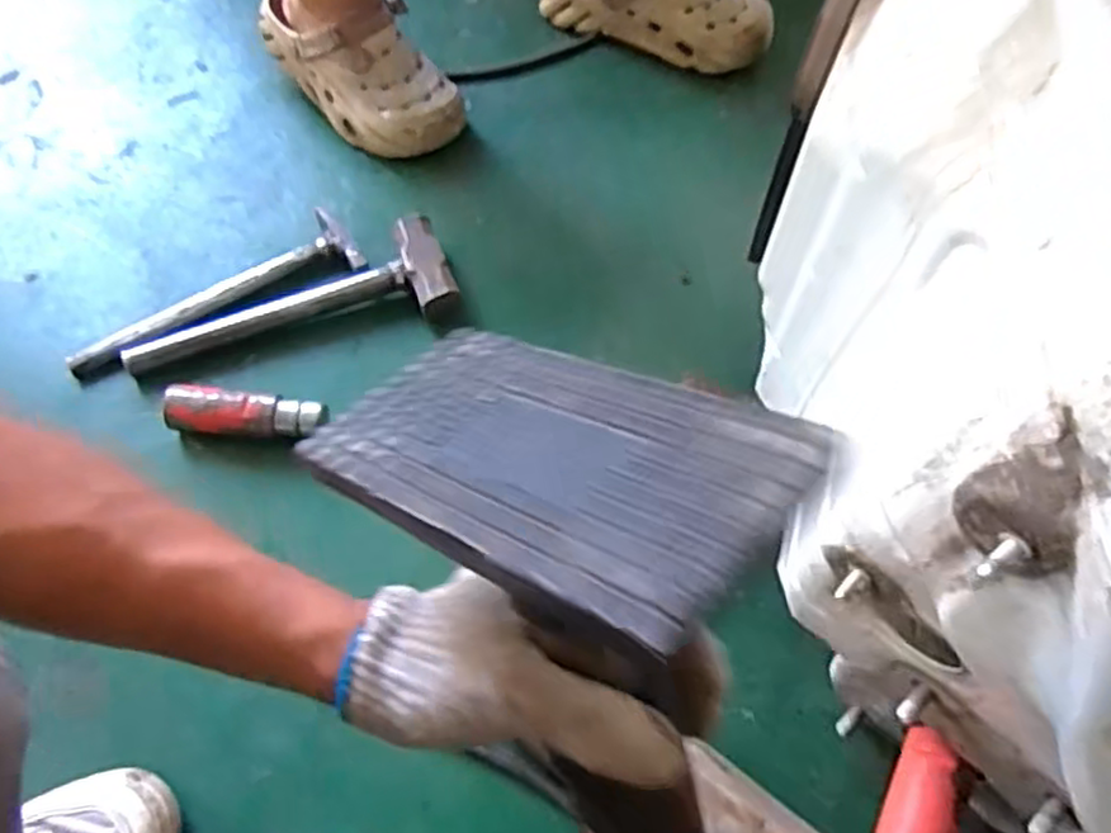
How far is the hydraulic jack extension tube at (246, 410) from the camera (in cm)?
74.5
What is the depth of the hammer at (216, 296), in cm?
84.0
